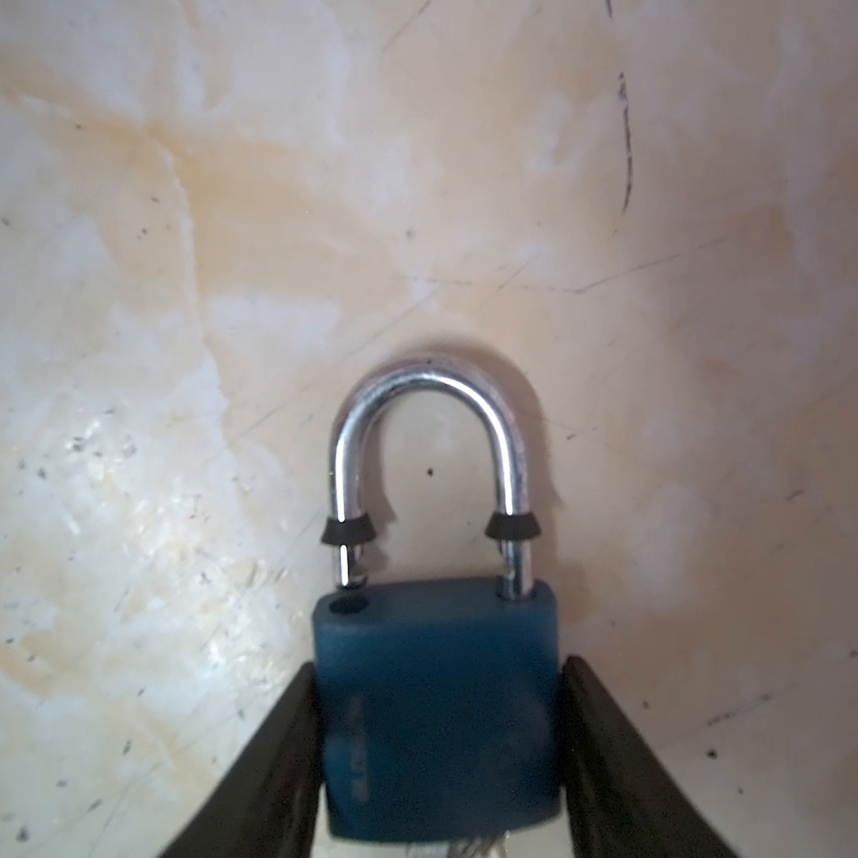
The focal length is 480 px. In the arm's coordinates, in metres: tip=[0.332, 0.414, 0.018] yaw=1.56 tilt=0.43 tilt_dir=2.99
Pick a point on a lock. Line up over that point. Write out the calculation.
Lock: at (435, 656)
Going straight down, the gripper lands at: (431, 694)
Gap right in the image ≈ 0.001 m
Gap up in the image ≈ 0.013 m
Image right, in the arm's axes = (cos(yaw), sin(yaw)) = (cos(1.56), sin(1.56)) = (0.011, 1.000)
Image up, in the arm's axes = (-sin(yaw), cos(yaw)) = (-1.000, 0.011)
Move = gap right * image right + gap up * image up = 0.001 * (0.011, 1.000) + 0.013 * (-1.000, 0.011) = (-0.013, 0.001) m
Target = tip + move = (0.332, 0.414) + (-0.013, 0.001) = (0.319, 0.415) m
Length of the move = sqrt((-0.013)^2 + 0.001^2) = 0.013 m
Already lined up (within 0.02 m)? 0.013 < 0.02, so yes
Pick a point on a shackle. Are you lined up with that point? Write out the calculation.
Shackle: at (445, 373)
Going straight down, the gripper lands at: (431, 694)
Gap right in the image ≈ 0.002 m
Gap up in the image ≈ 0.059 m
Image right, in the arm's axes = (cos(yaw), sin(yaw)) = (cos(1.56), sin(1.56)) = (0.011, 1.000)
Image up, in the arm's axes = (-sin(yaw), cos(yaw)) = (-1.000, 0.011)
Move = gap right * image right + gap up * image up = 0.002 * (0.011, 1.000) + 0.059 * (-1.000, 0.011) = (-0.059, 0.003) m
Target = tip + move = (0.332, 0.414) + (-0.059, 0.003) = (0.273, 0.417) m
Length of the move = sqrt((-0.059)^2 + 0.003^2) = 0.059 m
Lined up (within 0.02 m)? 0.059 >= 0.02, so no
